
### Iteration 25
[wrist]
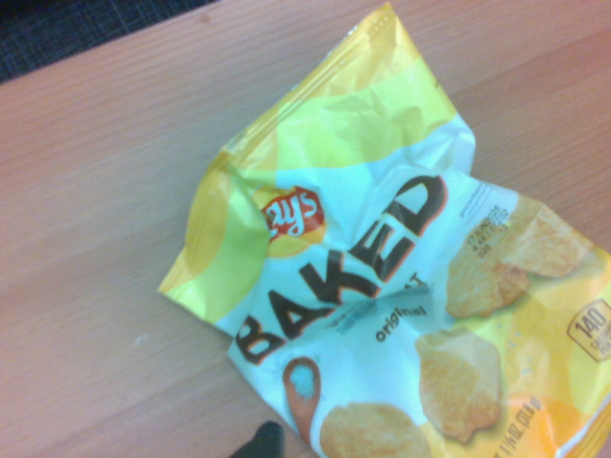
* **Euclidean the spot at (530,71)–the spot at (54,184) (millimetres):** 247
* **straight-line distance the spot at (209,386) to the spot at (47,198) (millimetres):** 115

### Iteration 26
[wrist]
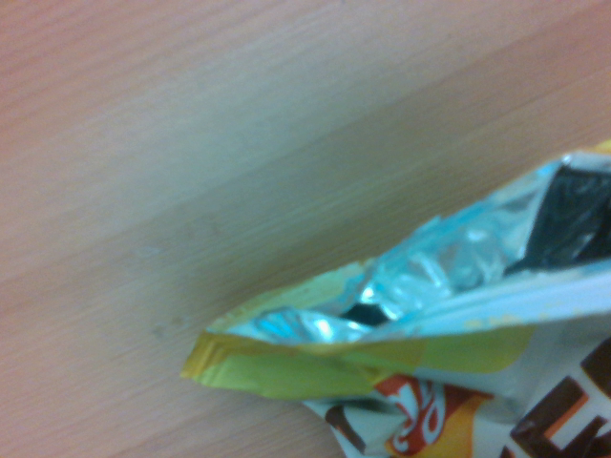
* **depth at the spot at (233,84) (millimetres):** 167
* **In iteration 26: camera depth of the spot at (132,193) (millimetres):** 168
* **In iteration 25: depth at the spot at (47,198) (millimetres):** 272
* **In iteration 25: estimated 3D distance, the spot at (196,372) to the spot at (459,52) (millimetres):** 210
